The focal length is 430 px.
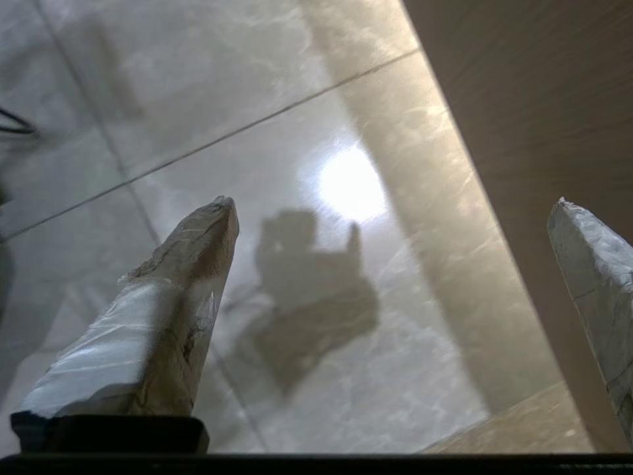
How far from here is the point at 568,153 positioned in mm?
253

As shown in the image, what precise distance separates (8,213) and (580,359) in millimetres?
771

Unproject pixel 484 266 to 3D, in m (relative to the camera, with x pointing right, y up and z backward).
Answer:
(0.267, -0.046, -0.653)

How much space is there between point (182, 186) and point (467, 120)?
1.430ft

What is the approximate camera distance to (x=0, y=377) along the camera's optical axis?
685mm

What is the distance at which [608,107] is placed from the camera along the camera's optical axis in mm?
202

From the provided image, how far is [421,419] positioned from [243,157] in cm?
50.2

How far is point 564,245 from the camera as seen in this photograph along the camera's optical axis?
0.334 feet

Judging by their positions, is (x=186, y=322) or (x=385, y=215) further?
(x=385, y=215)

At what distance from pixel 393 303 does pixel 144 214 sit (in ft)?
1.312

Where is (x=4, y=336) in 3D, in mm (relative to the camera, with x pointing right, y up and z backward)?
(-464, -149, -680)

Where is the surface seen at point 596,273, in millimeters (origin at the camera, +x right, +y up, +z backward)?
(61, -8, -86)

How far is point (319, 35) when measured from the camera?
2.079 feet

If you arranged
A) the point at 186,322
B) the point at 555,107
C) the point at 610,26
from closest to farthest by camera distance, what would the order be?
the point at 186,322
the point at 610,26
the point at 555,107

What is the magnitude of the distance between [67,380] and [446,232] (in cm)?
63.0

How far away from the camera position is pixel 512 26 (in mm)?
252

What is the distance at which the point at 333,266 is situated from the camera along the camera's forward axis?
0.658 meters

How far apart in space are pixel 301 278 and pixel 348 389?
0.193 metres

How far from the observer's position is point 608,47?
18.7 centimetres

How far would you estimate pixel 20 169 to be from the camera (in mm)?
661

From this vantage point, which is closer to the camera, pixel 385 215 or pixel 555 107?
pixel 555 107

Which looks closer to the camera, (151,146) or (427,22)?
(427,22)

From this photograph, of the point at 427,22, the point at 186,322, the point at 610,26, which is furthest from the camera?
the point at 427,22
